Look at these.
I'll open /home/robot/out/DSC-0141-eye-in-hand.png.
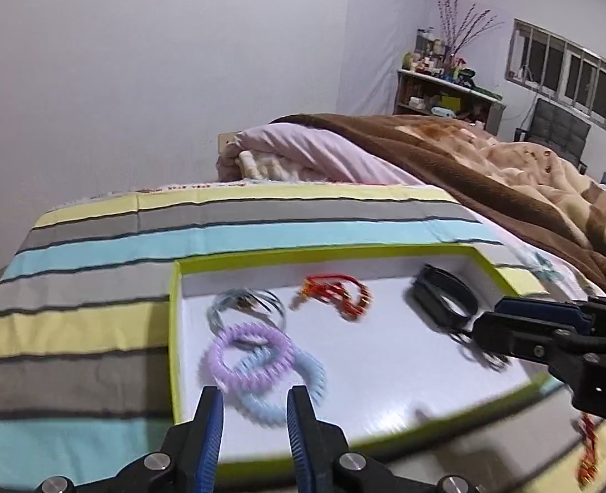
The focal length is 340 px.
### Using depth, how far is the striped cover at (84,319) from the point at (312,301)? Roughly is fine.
178 mm.

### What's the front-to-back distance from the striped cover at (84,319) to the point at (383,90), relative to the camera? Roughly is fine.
1964 mm.

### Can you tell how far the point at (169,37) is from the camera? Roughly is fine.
1024 mm.

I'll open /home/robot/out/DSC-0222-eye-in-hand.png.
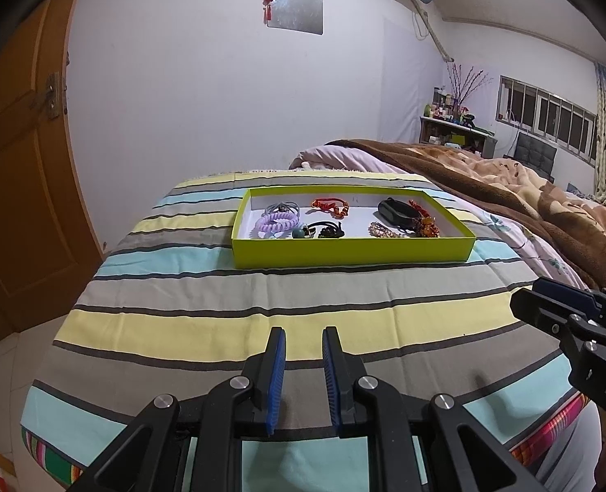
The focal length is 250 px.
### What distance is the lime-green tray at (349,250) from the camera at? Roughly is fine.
243 mm.

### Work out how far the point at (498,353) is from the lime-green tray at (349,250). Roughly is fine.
173 mm.

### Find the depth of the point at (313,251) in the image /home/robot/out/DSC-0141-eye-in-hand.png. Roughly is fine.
268 mm.

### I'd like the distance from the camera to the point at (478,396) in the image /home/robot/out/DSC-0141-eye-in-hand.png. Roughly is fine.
204 mm.

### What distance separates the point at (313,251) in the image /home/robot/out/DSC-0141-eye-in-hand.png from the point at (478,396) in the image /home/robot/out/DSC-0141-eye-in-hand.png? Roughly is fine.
166 mm.

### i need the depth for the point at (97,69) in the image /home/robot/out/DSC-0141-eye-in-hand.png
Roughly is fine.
888 mm.

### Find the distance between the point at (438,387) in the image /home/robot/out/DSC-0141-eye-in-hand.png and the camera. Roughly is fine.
207 mm.

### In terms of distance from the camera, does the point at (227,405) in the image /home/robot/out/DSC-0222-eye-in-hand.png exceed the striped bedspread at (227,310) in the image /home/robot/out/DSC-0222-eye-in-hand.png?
Nope.

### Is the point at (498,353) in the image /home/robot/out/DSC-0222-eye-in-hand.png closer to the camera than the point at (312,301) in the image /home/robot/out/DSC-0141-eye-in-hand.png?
Yep.

